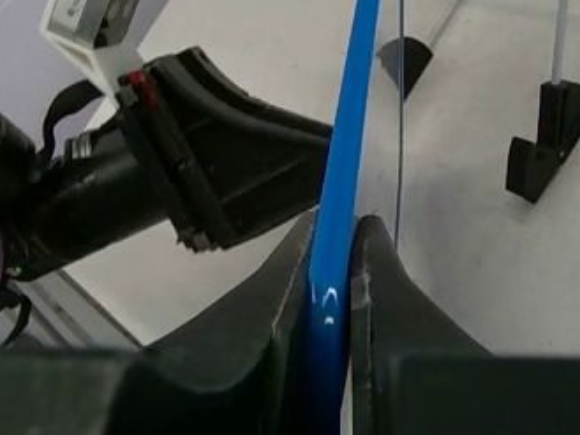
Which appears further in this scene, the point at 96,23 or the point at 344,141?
the point at 96,23

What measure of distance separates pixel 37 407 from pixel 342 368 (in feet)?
0.22

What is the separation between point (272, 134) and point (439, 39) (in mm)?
210

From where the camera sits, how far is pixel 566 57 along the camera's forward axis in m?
0.40

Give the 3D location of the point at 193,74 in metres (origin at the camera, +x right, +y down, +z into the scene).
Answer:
(-0.051, -0.077, 0.372)

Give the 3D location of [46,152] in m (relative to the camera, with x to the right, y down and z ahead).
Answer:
(-0.125, -0.035, 0.373)

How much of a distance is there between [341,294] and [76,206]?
29.0cm

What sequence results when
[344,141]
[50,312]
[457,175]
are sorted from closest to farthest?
[344,141]
[457,175]
[50,312]

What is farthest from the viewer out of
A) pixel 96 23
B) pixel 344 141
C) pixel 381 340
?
pixel 96 23

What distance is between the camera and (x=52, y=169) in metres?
0.37

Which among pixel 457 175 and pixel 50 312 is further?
pixel 50 312

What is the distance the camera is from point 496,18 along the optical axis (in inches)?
18.21

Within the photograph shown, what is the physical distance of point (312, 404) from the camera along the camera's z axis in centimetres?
9.9

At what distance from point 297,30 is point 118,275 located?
27.8 centimetres

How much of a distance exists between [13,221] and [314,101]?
27.1cm

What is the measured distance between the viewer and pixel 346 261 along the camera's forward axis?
0.11 meters

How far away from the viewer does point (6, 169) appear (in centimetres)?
34.9

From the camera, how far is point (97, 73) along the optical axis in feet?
1.11

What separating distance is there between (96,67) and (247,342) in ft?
0.93

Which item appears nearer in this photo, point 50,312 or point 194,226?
point 194,226

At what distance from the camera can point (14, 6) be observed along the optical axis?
2.736 feet

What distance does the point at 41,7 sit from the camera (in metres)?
0.85

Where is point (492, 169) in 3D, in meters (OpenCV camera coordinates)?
(0.123, -0.029, 0.408)
